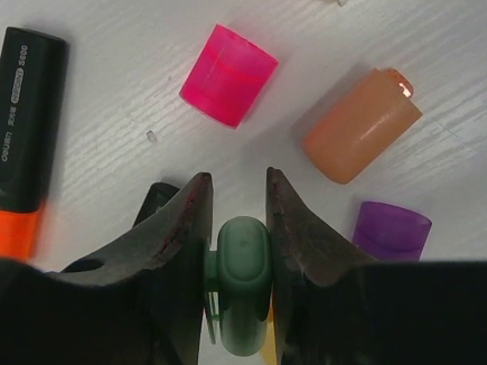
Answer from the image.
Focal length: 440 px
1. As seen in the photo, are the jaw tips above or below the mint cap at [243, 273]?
above
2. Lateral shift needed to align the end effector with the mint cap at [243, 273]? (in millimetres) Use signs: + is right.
2
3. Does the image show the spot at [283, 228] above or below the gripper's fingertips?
below
